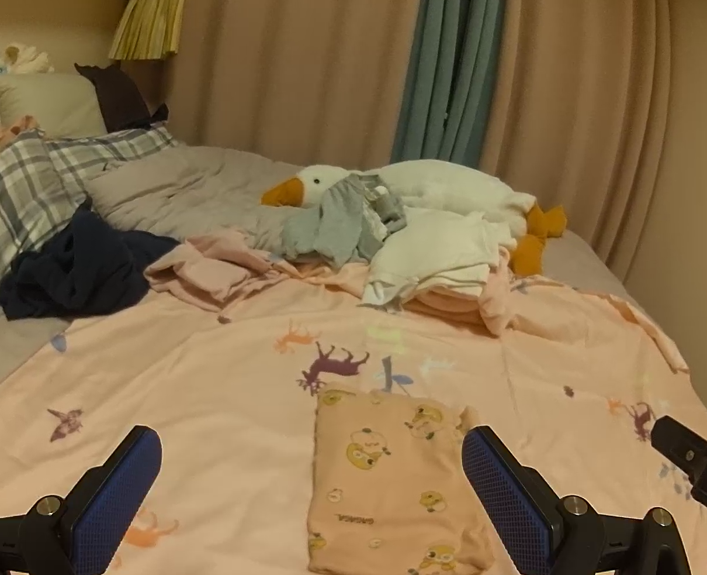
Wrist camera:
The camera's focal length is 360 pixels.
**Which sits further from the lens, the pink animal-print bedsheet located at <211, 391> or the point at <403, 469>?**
The pink animal-print bedsheet located at <211, 391>

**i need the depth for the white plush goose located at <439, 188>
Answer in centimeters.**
94.5 centimeters

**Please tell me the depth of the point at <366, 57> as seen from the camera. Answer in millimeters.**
1250 millimeters

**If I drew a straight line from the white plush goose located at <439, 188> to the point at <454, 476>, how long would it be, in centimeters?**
78.7 centimeters

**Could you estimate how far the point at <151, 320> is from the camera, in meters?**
0.502 meters

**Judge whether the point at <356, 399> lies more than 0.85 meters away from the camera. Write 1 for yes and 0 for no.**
0

